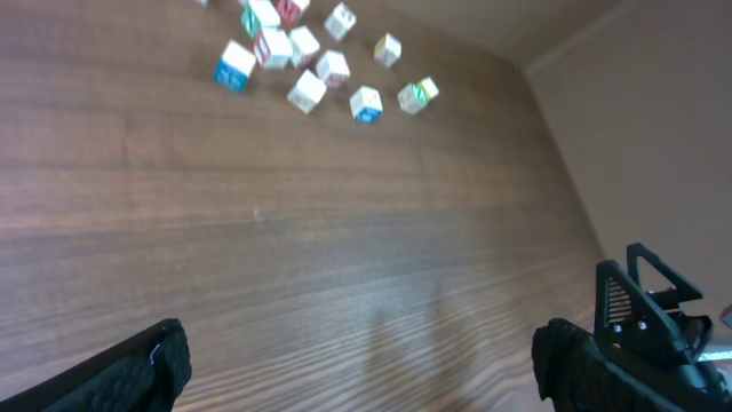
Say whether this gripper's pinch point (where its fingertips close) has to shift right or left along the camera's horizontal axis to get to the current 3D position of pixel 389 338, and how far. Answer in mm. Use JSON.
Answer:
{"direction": "right", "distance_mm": 24}

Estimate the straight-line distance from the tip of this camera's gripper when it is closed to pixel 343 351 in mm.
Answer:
287

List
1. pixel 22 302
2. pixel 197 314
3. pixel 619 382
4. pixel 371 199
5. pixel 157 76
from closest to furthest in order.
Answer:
pixel 619 382 < pixel 22 302 < pixel 197 314 < pixel 157 76 < pixel 371 199

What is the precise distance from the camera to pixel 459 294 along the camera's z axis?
49.5 cm

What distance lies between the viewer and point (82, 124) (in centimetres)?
29.6

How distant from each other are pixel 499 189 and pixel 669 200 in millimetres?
434

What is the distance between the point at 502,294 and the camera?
0.56 meters

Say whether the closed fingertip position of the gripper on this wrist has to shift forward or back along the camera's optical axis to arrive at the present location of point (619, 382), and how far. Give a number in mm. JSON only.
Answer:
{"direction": "back", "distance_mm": 28}

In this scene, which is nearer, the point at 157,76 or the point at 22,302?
the point at 22,302

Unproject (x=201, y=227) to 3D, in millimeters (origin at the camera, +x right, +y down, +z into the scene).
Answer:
(-145, 18, 323)

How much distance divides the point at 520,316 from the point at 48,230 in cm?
57.0

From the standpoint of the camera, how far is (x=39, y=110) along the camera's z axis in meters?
0.28

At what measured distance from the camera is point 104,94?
31.5cm

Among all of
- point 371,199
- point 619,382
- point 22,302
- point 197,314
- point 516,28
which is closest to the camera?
point 619,382

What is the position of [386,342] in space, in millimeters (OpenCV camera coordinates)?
(19, 145, 395)

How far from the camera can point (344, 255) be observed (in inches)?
15.96

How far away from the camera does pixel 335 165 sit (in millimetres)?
447

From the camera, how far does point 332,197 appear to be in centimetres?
42.6

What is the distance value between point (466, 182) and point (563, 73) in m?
0.57

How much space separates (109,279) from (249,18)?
12.74 inches

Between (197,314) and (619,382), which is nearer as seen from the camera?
(619,382)

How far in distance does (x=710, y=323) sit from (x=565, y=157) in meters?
0.67

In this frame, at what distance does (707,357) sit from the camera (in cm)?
32.4

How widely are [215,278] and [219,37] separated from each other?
0.893ft

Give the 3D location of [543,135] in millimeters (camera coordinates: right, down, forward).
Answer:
(435, -176, 915)

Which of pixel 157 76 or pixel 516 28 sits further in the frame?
pixel 516 28

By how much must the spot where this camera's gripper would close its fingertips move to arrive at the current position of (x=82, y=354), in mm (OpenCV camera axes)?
(-188, 64, 148)
